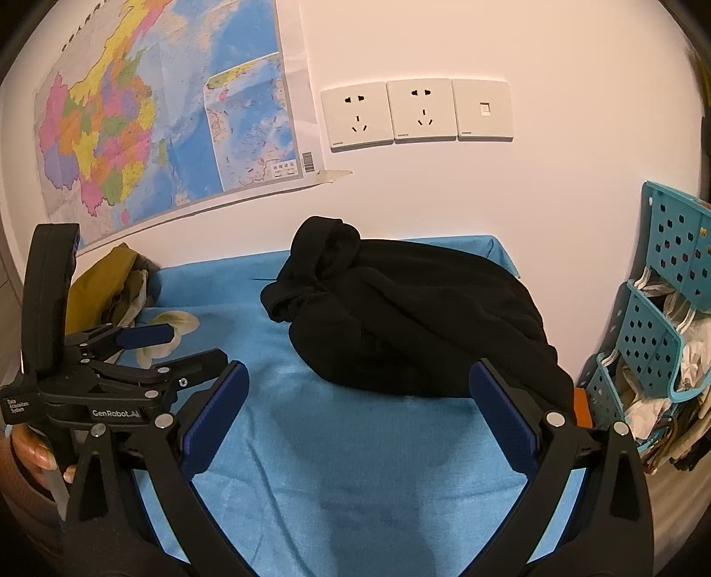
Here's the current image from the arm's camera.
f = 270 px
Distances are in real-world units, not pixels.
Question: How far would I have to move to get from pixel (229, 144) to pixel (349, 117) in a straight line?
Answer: Somewhere around 179 mm.

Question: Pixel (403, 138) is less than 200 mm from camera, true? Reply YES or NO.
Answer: NO.

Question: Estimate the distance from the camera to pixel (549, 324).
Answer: I'd estimate 449 mm.

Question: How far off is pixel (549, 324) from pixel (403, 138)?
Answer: approx 440 mm

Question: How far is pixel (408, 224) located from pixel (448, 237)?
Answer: Close to 62 mm.

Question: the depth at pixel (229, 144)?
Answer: Depth: 328 mm.

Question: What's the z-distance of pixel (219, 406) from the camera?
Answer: Depth: 82 mm.

